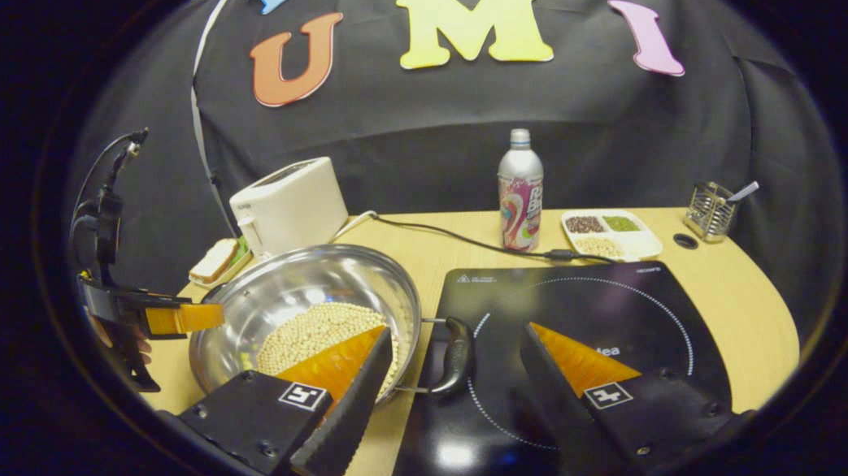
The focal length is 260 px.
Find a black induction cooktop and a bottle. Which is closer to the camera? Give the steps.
Black induction cooktop: at (626, 326), depth ~ 18.1 cm
Bottle: at (521, 172), depth ~ 33.0 cm
Compare the depths: 18.1 < 33.0
Closer: black induction cooktop
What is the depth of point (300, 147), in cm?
57.2
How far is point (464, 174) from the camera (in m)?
0.61
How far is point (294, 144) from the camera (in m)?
0.56
